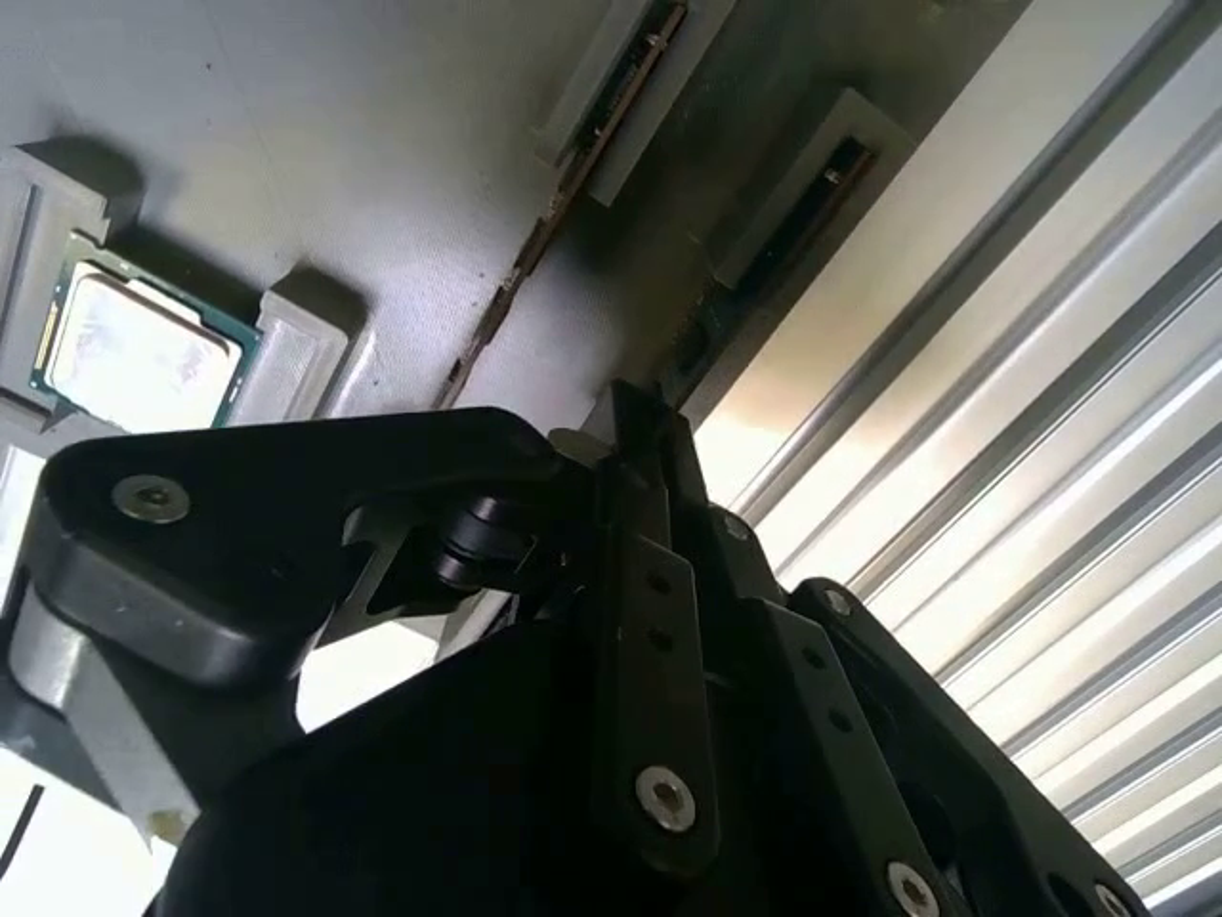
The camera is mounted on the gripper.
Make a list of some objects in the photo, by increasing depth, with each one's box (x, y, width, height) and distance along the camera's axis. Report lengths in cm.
1. gray plastic holder: [229, 271, 126, 155]; 14.4 cm
2. green CPU processor: [31, 233, 229, 201]; 14.4 cm

